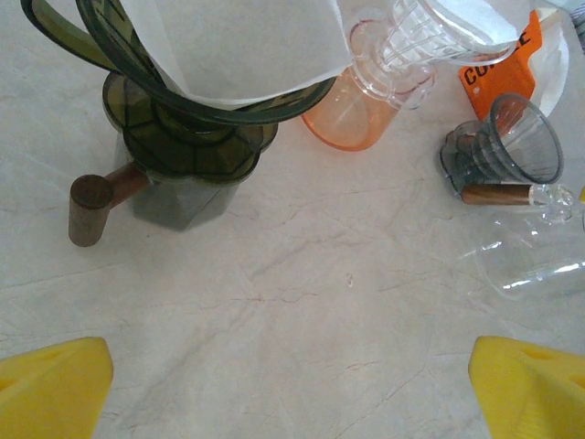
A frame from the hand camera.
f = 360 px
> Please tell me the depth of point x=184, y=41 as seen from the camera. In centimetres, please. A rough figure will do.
About 18 centimetres.
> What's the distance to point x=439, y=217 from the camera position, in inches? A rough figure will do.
Roughly 16 inches.
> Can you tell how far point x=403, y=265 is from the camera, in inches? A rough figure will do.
14 inches or so.
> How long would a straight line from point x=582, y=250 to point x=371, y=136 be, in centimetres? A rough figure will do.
Approximately 36 centimetres.
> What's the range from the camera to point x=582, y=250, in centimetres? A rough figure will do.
About 49 centimetres from the camera.
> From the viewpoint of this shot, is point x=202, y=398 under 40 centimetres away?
yes
